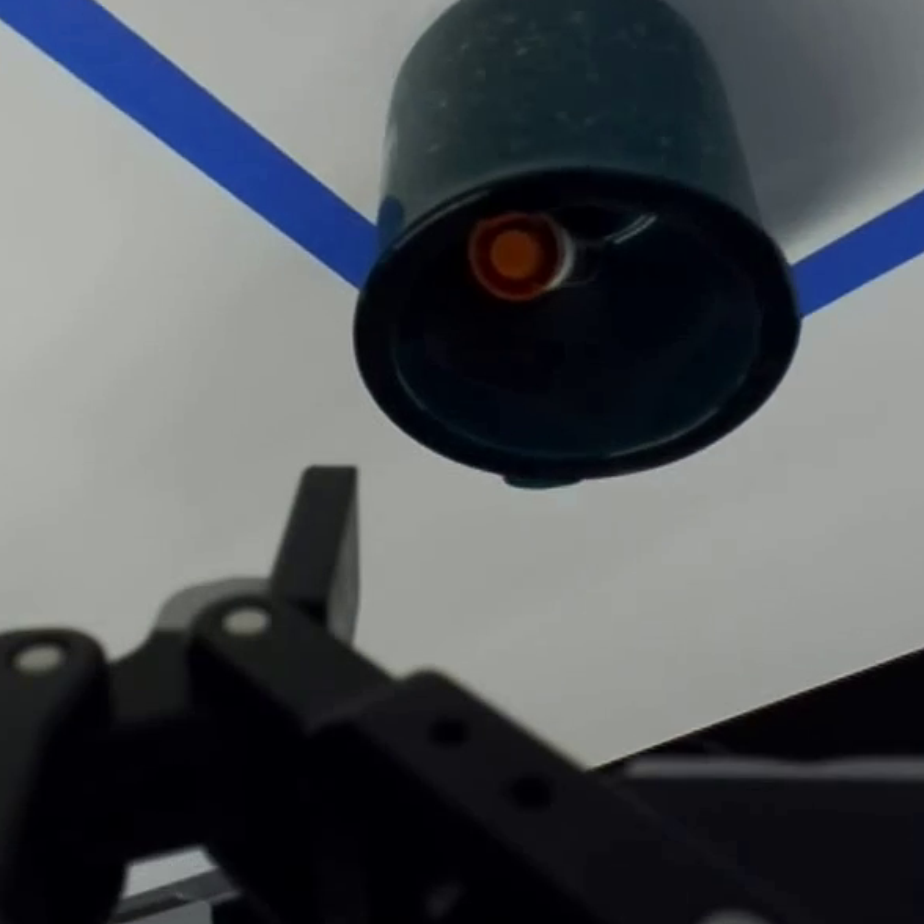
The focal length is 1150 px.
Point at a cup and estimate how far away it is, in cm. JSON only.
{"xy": [569, 87], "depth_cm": 26.6}
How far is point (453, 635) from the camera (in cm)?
55.8
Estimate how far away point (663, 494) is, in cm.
47.5
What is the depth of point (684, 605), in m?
0.54
